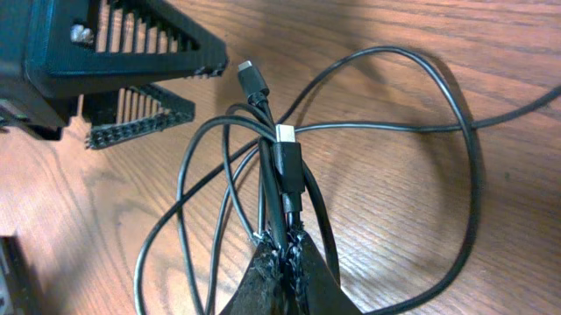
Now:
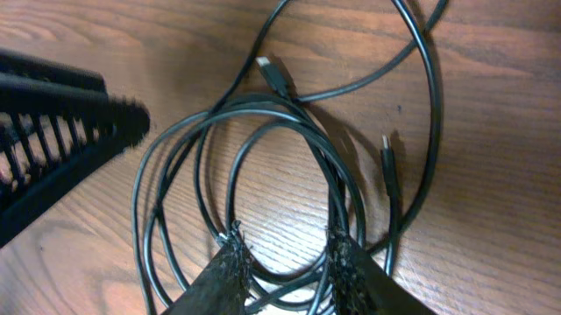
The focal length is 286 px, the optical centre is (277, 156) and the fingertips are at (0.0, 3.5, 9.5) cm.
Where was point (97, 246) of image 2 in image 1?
[169, 234]
